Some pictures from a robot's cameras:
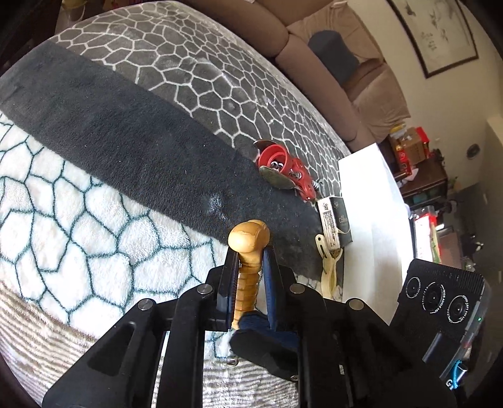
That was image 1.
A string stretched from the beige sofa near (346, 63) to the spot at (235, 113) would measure 1.198 m.
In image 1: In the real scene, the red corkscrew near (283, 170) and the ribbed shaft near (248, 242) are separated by 0.106 m, point to point.
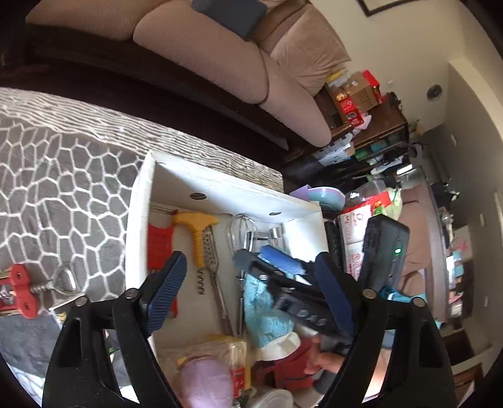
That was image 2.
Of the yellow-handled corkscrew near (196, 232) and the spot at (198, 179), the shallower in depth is the spot at (198, 179).
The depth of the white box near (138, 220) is 0.138 m.
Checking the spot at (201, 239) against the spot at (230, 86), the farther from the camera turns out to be the spot at (230, 86).
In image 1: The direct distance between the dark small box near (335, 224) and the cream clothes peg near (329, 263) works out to 0.053 m.
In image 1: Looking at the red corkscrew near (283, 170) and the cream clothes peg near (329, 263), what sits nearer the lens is the red corkscrew.
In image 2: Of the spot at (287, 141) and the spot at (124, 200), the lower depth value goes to the spot at (124, 200).
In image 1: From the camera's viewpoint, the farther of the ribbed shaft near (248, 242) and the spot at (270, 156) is the spot at (270, 156).
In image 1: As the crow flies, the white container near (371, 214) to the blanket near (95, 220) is 0.352 m.
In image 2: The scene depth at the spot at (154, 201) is 0.235 m.
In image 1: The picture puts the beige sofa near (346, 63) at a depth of 0.874 m.
